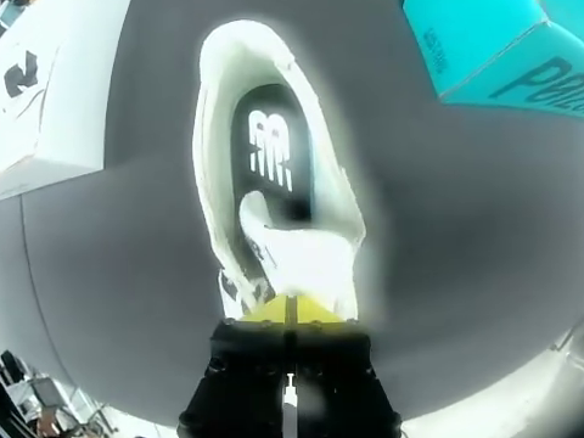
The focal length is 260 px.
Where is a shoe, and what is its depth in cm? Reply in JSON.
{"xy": [260, 136], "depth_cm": 17.9}
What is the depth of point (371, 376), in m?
0.065
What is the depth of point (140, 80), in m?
0.224
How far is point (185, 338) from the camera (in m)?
0.223
